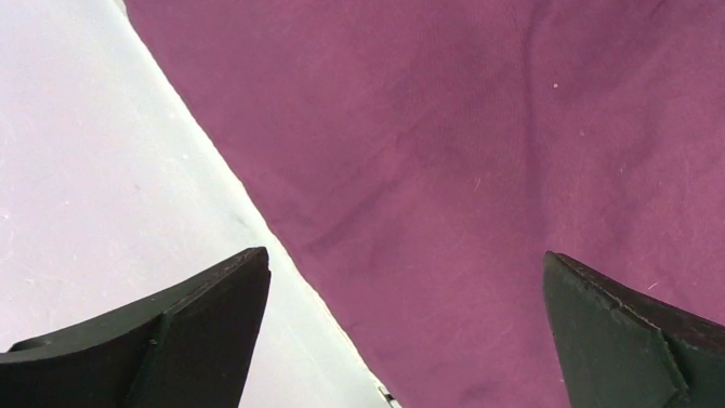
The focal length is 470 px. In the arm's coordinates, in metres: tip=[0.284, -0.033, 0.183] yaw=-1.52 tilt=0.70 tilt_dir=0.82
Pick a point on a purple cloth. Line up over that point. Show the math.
Purple cloth: at (477, 104)
Spot straight below the gripper: (544, 141)
Offset right in the image ≈ -0.045 m
Offset up in the image ≈ 0.018 m
Image right, in the arm's axes = (cos(yaw), sin(yaw)) = (cos(-1.52), sin(-1.52)) = (0.051, -0.999)
Image up, in the arm's axes = (-sin(yaw), cos(yaw)) = (0.999, 0.051)
Move = offset right * image right + offset up * image up = -0.045 * (0.051, -0.999) + 0.018 * (0.999, 0.051) = (0.016, 0.046) m
Target = tip + move = (0.284, -0.033) + (0.016, 0.046) = (0.300, 0.013) m
Length of the move = sqrt(0.016^2 + 0.046^2) = 0.049 m
Lined up to begin with (within 0.02 m)? 0.049 >= 0.02, so no
